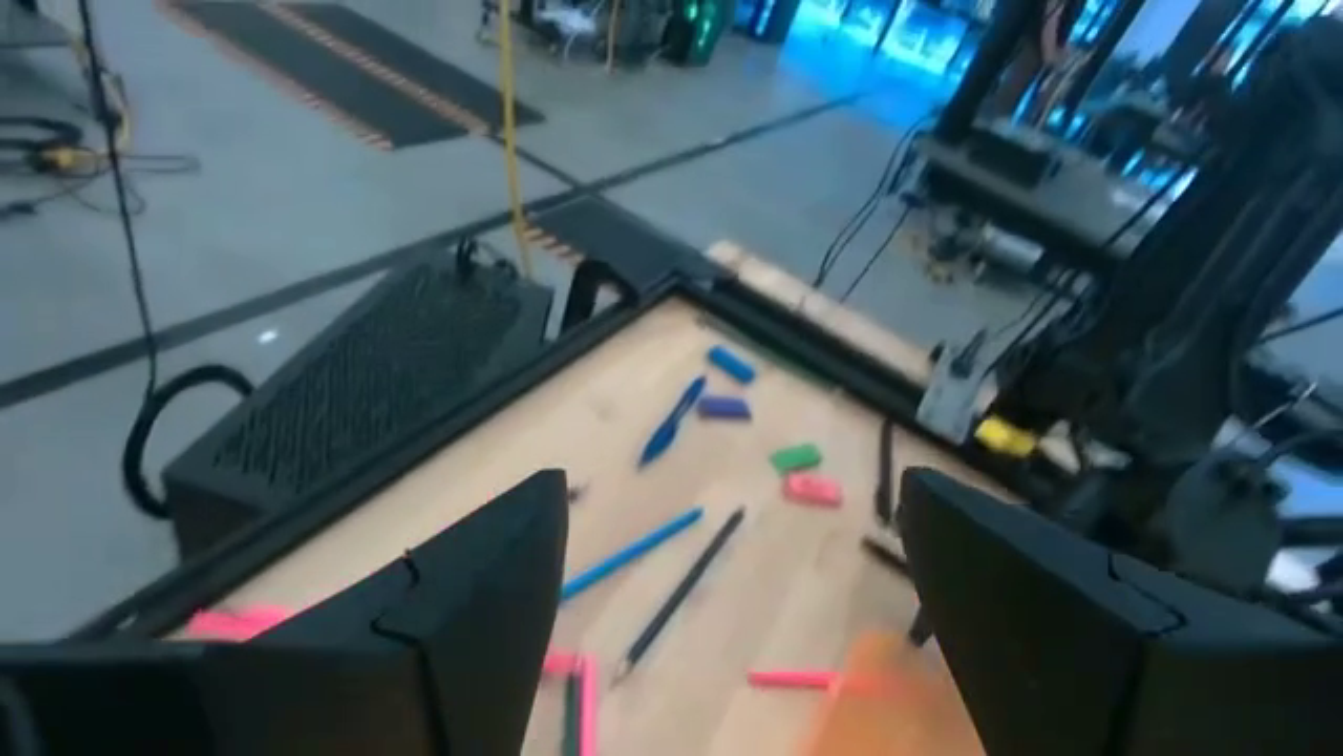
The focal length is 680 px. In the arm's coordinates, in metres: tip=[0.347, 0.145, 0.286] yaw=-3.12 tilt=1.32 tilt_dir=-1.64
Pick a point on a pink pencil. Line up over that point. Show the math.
Pink pencil: at (584, 660)
Where the gripper would land: below the image
Gap right in the image ≈ 0.025 m
Gap up in the image ≈ 0.149 m
Image right, in the arm's axes = (cos(yaw), sin(yaw)) = (cos(-3.12), sin(-3.12)) = (-1.000, -0.022)
Image up, in the arm's axes = (-sin(yaw), cos(yaw)) = (0.022, -1.000)
Move = gap right × image right + gap up × image up = 0.025 × (-1.000, -0.022) + 0.149 × (0.022, -1.000) = (-0.022, -0.150) m
Goal = tip + move = (0.347, 0.145) + (-0.022, -0.150) = (0.325, -0.005) m
Distance to move = √((-0.022)² + (-0.150)²) = 0.152 m
Lined up before moving (within 0.02 m)? 0.152 ≥ 0.02, so no
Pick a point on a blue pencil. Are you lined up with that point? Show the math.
Blue pencil: at (651, 542)
Where the gripper would land: below the image
Gap right in the image ≈ 0.061 m
Gap up in the image ≈ 0.242 m
Image right, in the arm's axes = (cos(yaw), sin(yaw)) = (cos(-3.12), sin(-3.12)) = (-1.000, -0.022)
Image up, in the arm's axes = (-sin(yaw), cos(yaw)) = (0.022, -1.000)
Move = gap right × image right + gap up × image up = 0.061 × (-1.000, -0.022) + 0.242 × (0.022, -1.000) = (-0.056, -0.243) m
Goal = tip + move = (0.347, 0.145) + (-0.056, -0.243) = (0.291, -0.098) m
Distance to move = √((-0.056)² + (-0.243)²) = 0.249 m
Lined up (within 0.02 m)? 0.249 ≥ 0.02, so no
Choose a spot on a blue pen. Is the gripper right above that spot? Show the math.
Blue pen: at (664, 433)
Where the gripper would land: below the image
Gap right in the image ≈ 0.066 m
Gap up in the image ≈ 0.351 m
Image right, in the arm's axes = (cos(yaw), sin(yaw)) = (cos(-3.12), sin(-3.12)) = (-1.000, -0.022)
Image up, in the arm's axes = (-sin(yaw), cos(yaw)) = (0.022, -1.000)
Move = gap right × image right + gap up × image up = 0.066 × (-1.000, -0.022) + 0.351 × (0.022, -1.000) = (-0.058, -0.352) m
Goal = tip + move = (0.347, 0.145) + (-0.058, -0.352) = (0.289, -0.207) m
Distance to move = √((-0.058)² + (-0.352)²) = 0.357 m
Lined up (within 0.02 m)? 0.357 ≥ 0.02, so no
